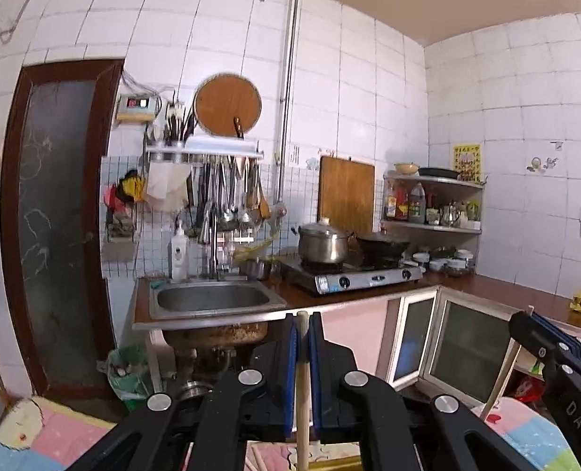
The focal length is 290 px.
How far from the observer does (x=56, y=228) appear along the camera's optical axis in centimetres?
110.4

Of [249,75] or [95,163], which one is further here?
[249,75]

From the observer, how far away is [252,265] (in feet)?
4.872

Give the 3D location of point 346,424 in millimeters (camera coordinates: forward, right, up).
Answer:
(61, 14, -47)

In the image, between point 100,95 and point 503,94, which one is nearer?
point 100,95

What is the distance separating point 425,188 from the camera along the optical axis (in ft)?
6.187

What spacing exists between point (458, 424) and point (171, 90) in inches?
62.12

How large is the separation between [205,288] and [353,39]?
1.911 m

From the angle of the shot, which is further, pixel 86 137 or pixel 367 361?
pixel 367 361

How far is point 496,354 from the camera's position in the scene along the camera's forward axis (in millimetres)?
1111

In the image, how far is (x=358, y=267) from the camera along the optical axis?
1.400m

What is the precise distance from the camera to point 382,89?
1.879m

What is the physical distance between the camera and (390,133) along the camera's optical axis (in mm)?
1955

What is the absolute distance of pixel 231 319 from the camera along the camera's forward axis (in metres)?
0.941

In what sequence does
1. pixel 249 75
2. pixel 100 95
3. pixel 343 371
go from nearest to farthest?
1. pixel 343 371
2. pixel 100 95
3. pixel 249 75

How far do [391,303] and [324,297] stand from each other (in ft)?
1.396

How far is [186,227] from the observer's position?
4.451 ft

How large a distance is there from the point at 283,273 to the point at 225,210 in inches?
16.85

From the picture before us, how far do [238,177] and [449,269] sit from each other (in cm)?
141.9

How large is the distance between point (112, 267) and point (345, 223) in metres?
1.370

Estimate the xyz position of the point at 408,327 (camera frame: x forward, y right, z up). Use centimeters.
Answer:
(141.8, 63.2, -49.3)

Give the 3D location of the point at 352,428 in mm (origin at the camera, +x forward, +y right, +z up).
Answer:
(61, 15, -49)

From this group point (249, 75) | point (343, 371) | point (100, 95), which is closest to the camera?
point (343, 371)
